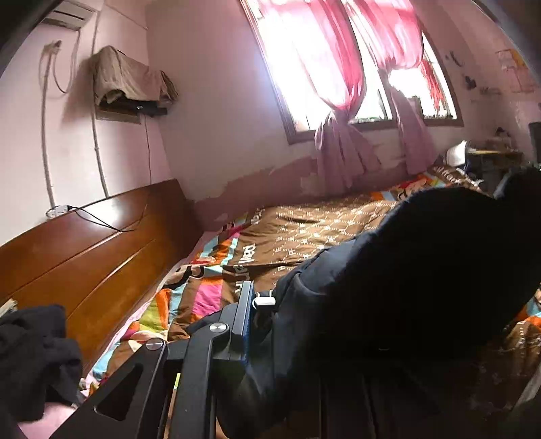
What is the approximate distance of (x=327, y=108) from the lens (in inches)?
50.53

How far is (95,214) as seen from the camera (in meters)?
0.668

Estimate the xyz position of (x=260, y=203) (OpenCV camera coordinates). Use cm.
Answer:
(-5.5, -23.7, 159.8)

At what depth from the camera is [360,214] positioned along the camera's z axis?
0.850 m

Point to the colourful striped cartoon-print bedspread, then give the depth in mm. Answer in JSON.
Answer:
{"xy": [203, 290], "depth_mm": 712}

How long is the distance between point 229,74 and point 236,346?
1.776 m

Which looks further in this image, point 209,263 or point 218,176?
point 218,176

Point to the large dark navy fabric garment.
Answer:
(423, 270)

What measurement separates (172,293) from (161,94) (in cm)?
145.0

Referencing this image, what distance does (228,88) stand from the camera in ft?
4.274

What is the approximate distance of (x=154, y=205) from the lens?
1.133 meters

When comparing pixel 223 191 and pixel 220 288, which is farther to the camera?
pixel 223 191

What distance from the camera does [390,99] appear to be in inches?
45.87

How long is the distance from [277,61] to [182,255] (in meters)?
1.575

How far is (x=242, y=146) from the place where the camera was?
1.463m

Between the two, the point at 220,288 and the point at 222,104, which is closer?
the point at 220,288

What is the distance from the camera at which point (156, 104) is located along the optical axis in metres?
1.214

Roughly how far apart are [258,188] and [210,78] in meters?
1.011

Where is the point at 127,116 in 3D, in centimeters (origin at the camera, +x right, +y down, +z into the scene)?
(-95.4, -80.8, 102.1)
